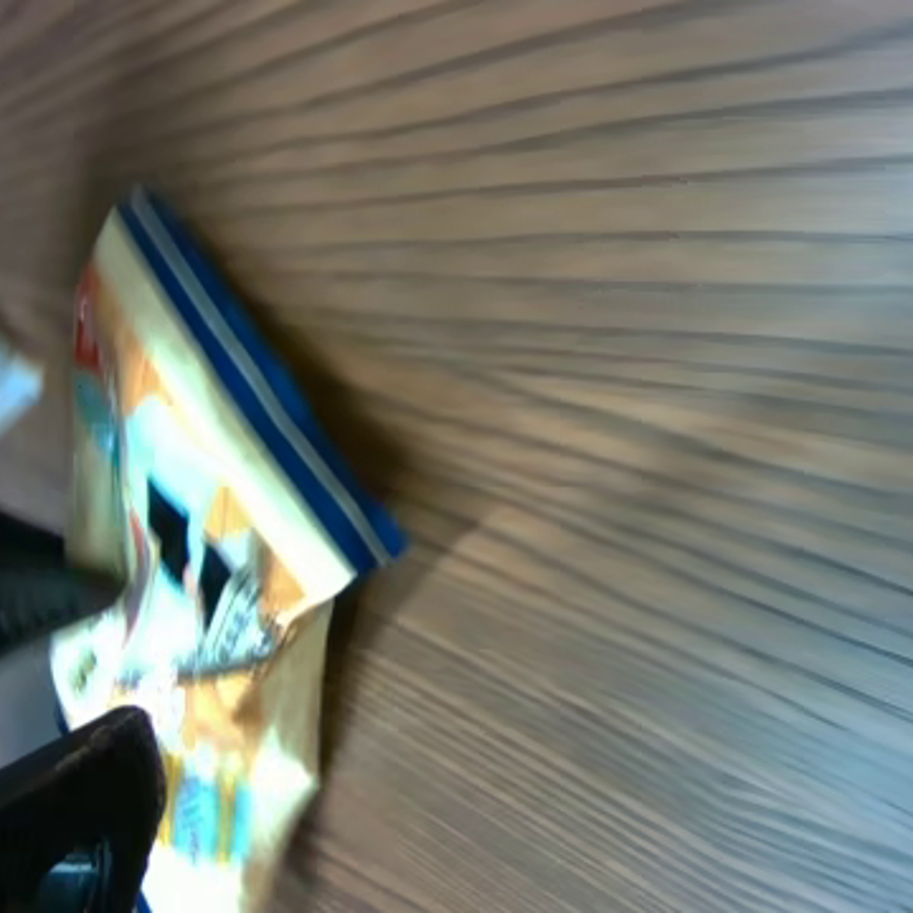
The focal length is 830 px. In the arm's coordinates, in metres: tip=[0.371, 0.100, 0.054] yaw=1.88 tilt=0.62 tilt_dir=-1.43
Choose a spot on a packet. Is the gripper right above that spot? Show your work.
Packet: pixel (237, 528)
Spot straight below the gripper: (764, 557)
Offset right in the image ≈ -0.121 m
Offset up in the image ≈ -0.018 m, ignoring height (the point only appears above the landing spot because of the viewpoint)
Image right, in the arm's axes = (cos(yaw), sin(yaw)) = (cos(1.88), sin(1.88)) = (-0.304, 0.953)
Image up, in the arm's axes = (-sin(yaw), cos(yaw)) = (-0.953, -0.304)
Move = offset right · image right + offset up · image up = -0.121 · (-0.304, 0.953) + (-0.018) · (-0.953, -0.304) = (0.054, -0.110) m
Target = tip + move = (0.371, 0.100) + (0.054, -0.110) = (0.425, -0.010) m
Length of the move = √(0.054² + (-0.110)²) = 0.123 m
Lined up (within 0.02 m)? 0.123 ≥ 0.02, so no
